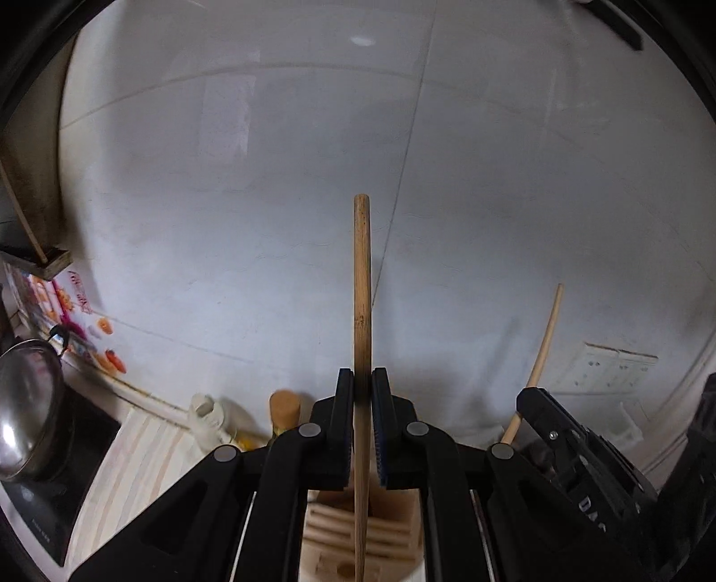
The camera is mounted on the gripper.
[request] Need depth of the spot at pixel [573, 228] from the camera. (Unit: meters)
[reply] approximately 0.182 m
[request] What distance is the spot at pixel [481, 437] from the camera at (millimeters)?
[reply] approximately 328 mm
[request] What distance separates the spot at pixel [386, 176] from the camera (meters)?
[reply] approximately 0.180 m
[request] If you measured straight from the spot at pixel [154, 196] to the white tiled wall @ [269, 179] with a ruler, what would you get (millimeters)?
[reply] approximately 128 mm
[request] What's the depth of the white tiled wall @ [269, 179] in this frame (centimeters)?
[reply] approximately 18.6 cm
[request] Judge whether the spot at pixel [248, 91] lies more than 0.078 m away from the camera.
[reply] yes
